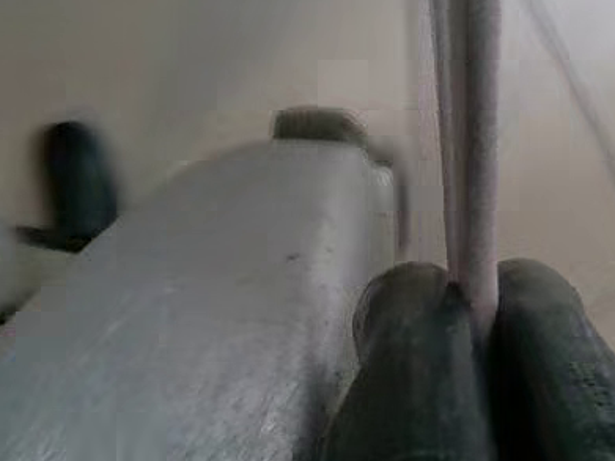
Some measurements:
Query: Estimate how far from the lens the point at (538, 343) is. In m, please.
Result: About 0.067 metres
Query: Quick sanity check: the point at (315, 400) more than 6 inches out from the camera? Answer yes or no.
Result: No
